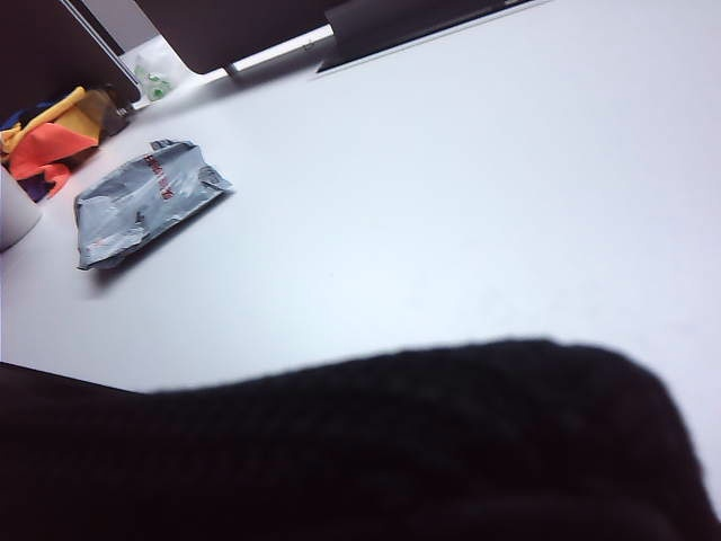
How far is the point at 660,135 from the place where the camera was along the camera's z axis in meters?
0.395

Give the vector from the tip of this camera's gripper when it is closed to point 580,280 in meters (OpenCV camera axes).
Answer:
(0.149, -0.030, 0.241)

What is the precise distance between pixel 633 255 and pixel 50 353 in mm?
656

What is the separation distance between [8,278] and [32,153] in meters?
0.500

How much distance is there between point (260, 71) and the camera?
110.0 cm

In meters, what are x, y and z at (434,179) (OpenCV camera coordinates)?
(0.066, -0.087, 0.500)

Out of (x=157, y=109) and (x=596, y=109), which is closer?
(x=596, y=109)

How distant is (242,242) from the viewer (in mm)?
600

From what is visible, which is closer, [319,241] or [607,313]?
[607,313]

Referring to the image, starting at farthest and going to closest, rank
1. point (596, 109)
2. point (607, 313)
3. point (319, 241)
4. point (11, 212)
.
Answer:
point (11, 212) → point (319, 241) → point (596, 109) → point (607, 313)

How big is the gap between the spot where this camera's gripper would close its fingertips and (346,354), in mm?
298

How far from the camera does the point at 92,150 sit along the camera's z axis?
1.364m

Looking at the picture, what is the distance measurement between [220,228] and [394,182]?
0.253 meters

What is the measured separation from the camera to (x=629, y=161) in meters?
0.391

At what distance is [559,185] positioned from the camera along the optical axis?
410 millimetres

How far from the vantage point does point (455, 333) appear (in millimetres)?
355

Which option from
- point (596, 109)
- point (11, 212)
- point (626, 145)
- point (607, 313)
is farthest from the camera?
point (11, 212)

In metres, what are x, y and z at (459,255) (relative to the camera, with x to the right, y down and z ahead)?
(0.074, -0.011, 0.409)

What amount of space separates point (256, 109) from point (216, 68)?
0.340 m

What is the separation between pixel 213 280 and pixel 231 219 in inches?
4.57

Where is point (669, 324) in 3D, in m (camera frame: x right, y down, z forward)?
(0.170, 0.031, 0.289)

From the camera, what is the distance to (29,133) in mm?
1283

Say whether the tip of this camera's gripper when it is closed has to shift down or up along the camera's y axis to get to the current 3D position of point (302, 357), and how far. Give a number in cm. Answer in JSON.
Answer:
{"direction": "down", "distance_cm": 3.4}

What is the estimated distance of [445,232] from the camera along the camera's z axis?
0.435 meters

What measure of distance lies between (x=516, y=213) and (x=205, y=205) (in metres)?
0.474

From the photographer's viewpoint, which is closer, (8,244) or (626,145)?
(626,145)

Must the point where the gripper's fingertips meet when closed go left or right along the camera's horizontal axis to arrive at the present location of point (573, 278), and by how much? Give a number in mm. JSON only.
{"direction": "right", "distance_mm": 146}
